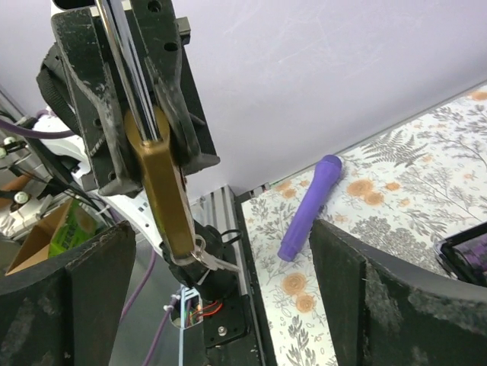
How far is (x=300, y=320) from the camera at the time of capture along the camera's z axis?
0.464m

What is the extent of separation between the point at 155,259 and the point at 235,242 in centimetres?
20.6

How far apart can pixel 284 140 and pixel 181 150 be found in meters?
0.679

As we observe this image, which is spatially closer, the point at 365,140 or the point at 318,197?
the point at 318,197

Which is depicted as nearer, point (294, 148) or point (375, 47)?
point (375, 47)

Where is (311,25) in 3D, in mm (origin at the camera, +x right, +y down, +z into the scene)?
(133, -308, 654)

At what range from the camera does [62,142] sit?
40.3 cm

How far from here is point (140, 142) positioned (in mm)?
106

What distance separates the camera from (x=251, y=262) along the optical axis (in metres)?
0.591

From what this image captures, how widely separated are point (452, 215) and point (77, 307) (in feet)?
1.728

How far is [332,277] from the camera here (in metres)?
0.119

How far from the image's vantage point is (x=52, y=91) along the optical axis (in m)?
0.250

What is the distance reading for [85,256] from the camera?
0.316 feet

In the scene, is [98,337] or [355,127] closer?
[98,337]

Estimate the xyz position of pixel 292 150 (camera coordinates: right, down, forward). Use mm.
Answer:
(116, -77, 798)

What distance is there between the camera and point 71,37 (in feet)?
0.526

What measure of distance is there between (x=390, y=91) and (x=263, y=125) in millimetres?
293
